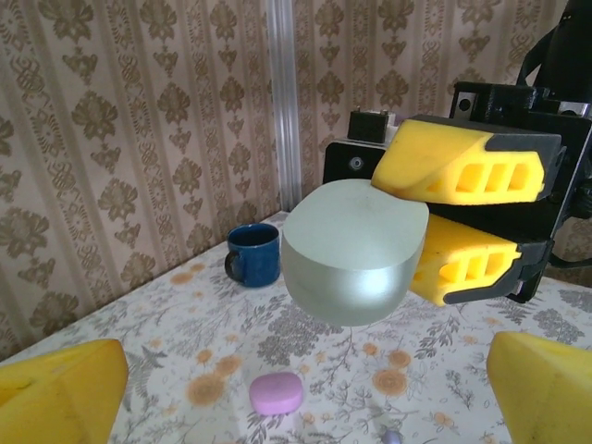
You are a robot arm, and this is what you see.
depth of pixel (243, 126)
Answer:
That's 30.9 inches.
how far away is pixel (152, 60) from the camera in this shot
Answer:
The camera is 23.3 inches from pixel (152, 60).
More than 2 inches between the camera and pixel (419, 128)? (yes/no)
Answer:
Yes
